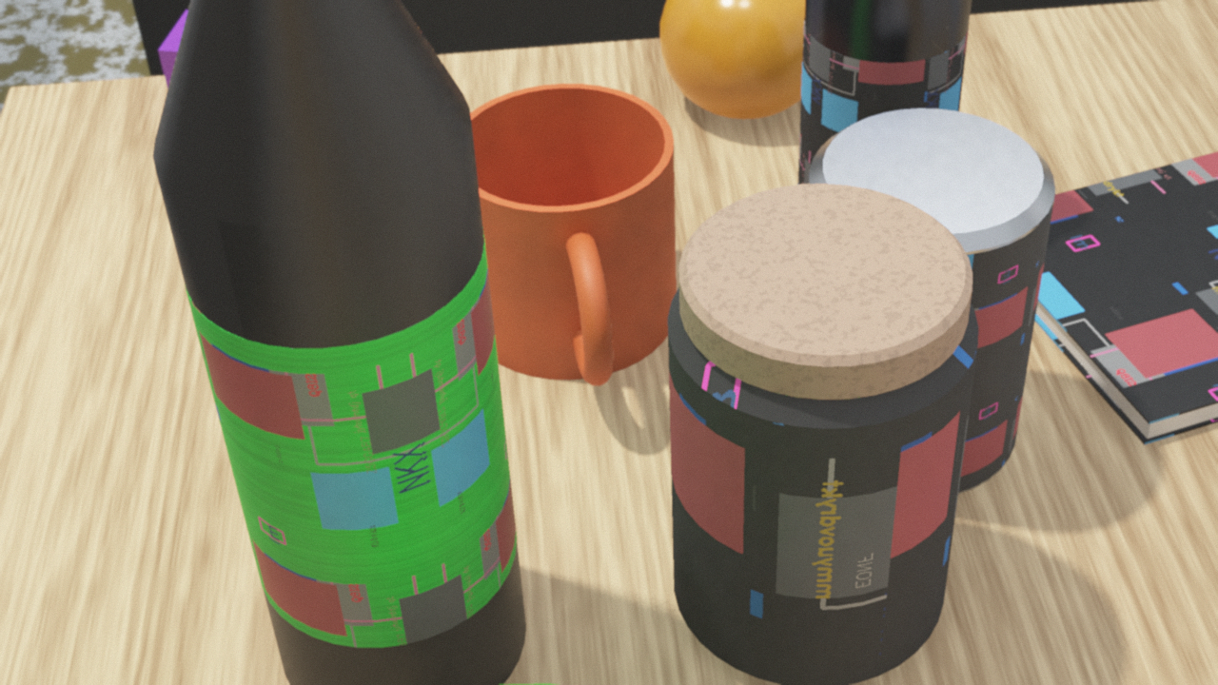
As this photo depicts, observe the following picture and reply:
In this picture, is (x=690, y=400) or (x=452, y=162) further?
(x=690, y=400)

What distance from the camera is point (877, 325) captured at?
0.434 m

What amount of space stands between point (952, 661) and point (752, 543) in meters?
0.089

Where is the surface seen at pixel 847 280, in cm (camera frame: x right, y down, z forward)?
(6.2, -1.6, 44.9)

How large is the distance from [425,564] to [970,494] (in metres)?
0.200

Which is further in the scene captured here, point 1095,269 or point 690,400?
point 1095,269

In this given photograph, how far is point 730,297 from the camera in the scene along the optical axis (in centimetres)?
44.5

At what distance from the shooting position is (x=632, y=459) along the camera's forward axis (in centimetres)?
58.7

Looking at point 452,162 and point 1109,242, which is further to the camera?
point 1109,242

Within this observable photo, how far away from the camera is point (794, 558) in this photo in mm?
469

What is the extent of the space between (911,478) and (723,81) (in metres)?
0.291

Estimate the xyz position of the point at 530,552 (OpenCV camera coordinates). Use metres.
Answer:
(-0.025, 0.068, 0.557)

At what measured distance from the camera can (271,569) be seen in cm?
47.4

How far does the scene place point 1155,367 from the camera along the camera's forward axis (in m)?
0.596

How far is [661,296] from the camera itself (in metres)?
0.619

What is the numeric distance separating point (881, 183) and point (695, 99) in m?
0.222

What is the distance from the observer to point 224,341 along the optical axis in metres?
0.416
